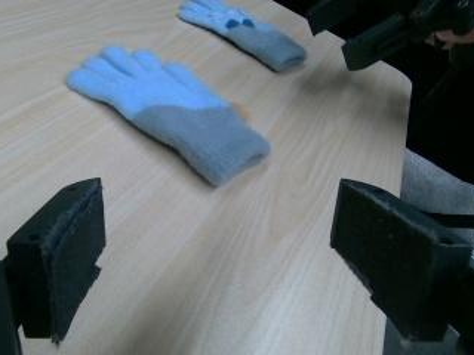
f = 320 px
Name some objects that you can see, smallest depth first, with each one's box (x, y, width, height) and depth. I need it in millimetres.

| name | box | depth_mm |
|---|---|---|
| blue gray glove | [67, 46, 203, 140] | 204 |
| blue gray glove | [178, 0, 129, 71] | 302 |

